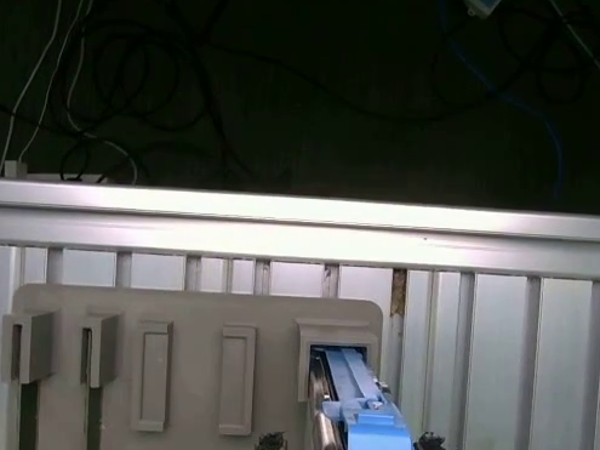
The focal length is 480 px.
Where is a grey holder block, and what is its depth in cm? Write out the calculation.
Location: (239, 339)
Edges: (234, 434), (239, 325)
Size in the image = √((239 − 234)² + (434 − 325)²) = 109 px
Physical size ≈ 5.9 cm
Depth = focal length × physical size ÷ size in the image = 480 × 5.9 ÷ 109 = 26.0 cm
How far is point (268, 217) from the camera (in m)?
0.28
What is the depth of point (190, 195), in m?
0.27
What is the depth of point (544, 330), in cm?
28.2
